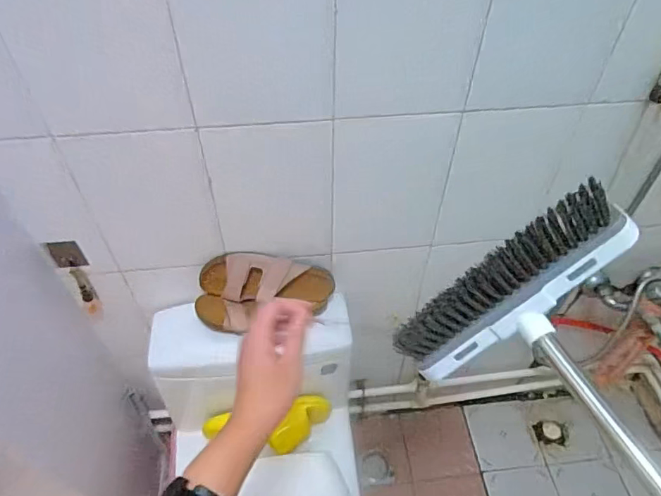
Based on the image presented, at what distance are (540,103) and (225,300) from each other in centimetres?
63.6

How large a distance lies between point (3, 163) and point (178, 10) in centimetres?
35.1

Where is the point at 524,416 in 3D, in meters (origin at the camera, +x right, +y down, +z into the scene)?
(0.588, 0.511, 1.416)

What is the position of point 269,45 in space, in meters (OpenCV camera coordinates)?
(-0.081, -0.268, 0.620)

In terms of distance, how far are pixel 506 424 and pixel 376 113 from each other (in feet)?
3.644

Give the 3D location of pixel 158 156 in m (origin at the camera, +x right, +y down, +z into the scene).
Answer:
(-0.264, -0.141, 0.721)

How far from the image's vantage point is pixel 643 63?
2.200 feet

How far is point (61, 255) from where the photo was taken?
0.835 m

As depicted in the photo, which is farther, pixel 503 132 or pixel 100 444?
pixel 100 444

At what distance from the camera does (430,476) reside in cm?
131.0

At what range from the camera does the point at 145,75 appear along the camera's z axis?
0.629 meters

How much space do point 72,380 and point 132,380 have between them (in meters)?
0.127

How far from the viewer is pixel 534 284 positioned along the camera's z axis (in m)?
0.397

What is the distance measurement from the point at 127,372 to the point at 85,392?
9.3cm

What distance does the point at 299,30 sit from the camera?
60.6 centimetres

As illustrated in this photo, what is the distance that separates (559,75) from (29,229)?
880 millimetres

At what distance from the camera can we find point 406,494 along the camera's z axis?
4.224ft

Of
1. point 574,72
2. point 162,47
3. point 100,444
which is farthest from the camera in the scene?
point 100,444

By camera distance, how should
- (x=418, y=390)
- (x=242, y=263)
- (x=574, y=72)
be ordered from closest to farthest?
(x=574, y=72)
(x=242, y=263)
(x=418, y=390)

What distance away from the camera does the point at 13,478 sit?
0.939 m

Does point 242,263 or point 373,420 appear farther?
point 373,420

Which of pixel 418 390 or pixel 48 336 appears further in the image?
pixel 418 390

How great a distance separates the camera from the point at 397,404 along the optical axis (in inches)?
54.16
